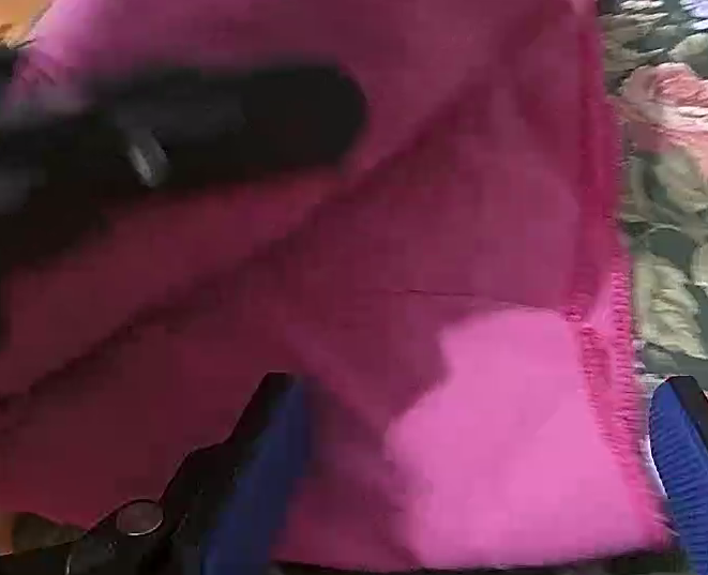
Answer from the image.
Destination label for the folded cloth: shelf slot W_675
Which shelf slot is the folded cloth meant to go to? W_675
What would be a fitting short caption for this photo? Gripper handling bright pink cloth
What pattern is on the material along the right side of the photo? It has a floral pattern with a pink bloom and pale leaves on a dark green background.
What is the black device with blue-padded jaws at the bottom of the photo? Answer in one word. Gripper
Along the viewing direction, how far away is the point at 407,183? 14.3 cm
